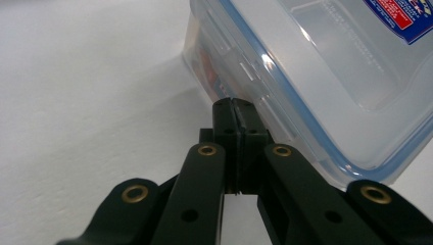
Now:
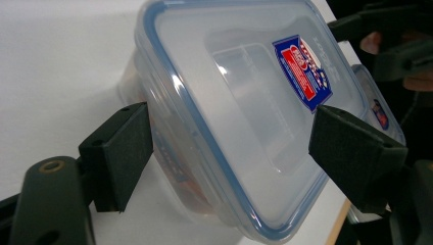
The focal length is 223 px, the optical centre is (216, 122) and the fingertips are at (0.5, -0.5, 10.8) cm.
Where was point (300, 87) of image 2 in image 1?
[388, 14]
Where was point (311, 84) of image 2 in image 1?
[405, 11]
